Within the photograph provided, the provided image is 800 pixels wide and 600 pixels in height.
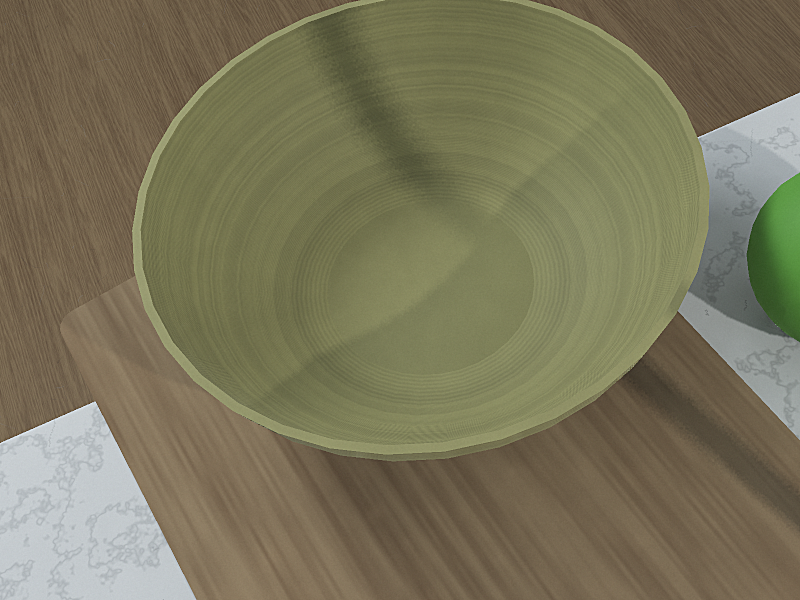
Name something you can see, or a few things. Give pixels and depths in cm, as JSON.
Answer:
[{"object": "bowl", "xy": [421, 225], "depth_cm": 42.9}]

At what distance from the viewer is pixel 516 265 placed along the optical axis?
41.3 centimetres

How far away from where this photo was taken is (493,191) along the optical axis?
431 mm

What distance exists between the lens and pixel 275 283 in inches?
16.30

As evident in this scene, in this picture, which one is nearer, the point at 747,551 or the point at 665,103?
the point at 747,551

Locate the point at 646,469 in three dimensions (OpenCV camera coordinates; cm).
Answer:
(8.4, 5.8, 36.7)

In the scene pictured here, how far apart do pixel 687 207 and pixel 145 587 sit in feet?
0.74

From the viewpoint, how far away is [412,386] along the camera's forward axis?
0.39m

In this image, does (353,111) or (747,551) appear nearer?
(747,551)

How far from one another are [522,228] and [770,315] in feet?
0.33

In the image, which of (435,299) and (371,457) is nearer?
(371,457)

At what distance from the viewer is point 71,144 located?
1.34 meters

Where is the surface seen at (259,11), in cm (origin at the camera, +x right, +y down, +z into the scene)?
(-18.8, -38.5, 142.9)

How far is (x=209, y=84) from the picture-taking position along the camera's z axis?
0.40 metres

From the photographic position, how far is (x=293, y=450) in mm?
387

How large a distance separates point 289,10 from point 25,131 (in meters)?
0.38

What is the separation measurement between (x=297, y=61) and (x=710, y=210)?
17.3 centimetres

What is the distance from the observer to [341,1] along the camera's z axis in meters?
1.42
